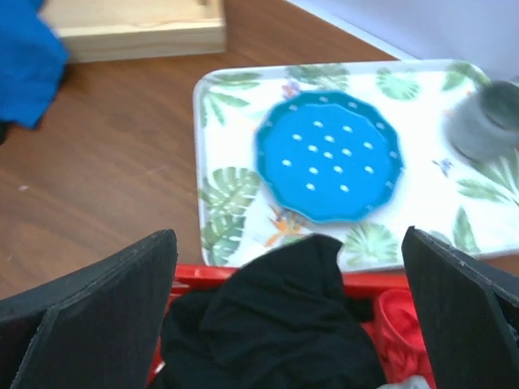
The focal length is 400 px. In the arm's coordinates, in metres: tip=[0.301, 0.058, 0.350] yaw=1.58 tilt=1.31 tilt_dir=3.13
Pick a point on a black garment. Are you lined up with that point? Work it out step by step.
Black garment: at (263, 349)
Spot straight below the gripper: (269, 316)
Offset right in the picture ≈ -0.005 m
Offset up in the picture ≈ -0.029 m
Picture right, in the arm's axes = (cos(yaw), sin(yaw)) = (cos(1.58), sin(1.58)) = (-0.009, 1.000)
Picture up, in the arm's axes = (-sin(yaw), cos(yaw)) = (-1.000, -0.009)
Move = offset right × picture right + offset up × picture up = -0.005 × (-0.009, 1.000) + (-0.029) × (-1.000, -0.009) = (0.029, -0.005) m
Target = tip + move = (0.301, 0.058) + (0.029, -0.005) = (0.330, 0.053) m
Length of the move = √(0.029² + (-0.005)²) = 0.029 m
Lined up (within 0.02 m)? 0.029 ≥ 0.02, so no
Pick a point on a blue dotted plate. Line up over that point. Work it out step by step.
Blue dotted plate: at (330, 163)
Spot straight below the gripper: (269, 316)
Offset right in the picture ≈ 0.077 m
Offset up in the picture ≈ 0.204 m
Picture right, in the arm's axes = (cos(yaw), sin(yaw)) = (cos(1.58), sin(1.58)) = (-0.009, 1.000)
Picture up, in the arm's axes = (-sin(yaw), cos(yaw)) = (-1.000, -0.009)
Move = offset right × picture right + offset up × picture up = 0.077 × (-0.009, 1.000) + 0.204 × (-1.000, -0.009) = (-0.205, 0.075) m
Target = tip + move = (0.301, 0.058) + (-0.205, 0.075) = (0.096, 0.133) m
Length of the move = √((-0.205)² + 0.075²) = 0.218 m
Lined up already (within 0.02 m)? 0.218 ≥ 0.02, so no
